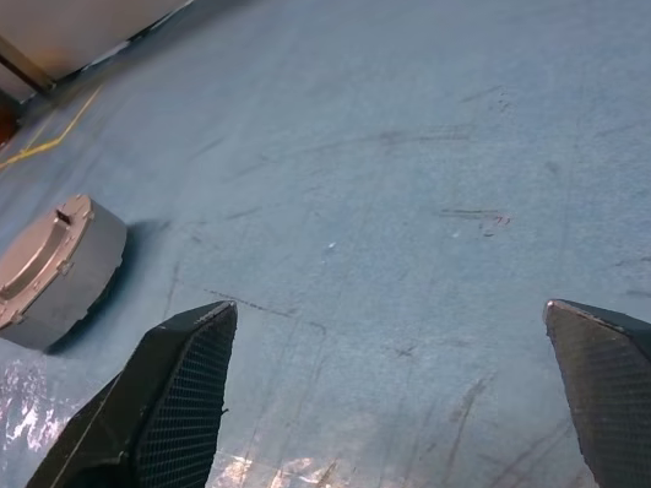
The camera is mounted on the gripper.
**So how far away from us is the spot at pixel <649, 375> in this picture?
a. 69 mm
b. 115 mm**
a

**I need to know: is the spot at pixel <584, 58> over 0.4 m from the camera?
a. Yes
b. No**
b

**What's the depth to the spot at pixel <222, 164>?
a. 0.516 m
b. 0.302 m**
b

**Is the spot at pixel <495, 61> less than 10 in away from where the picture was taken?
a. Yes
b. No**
a

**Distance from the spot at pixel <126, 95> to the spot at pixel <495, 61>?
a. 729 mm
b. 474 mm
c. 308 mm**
b

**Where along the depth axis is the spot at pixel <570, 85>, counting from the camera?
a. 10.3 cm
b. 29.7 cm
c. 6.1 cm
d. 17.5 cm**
d

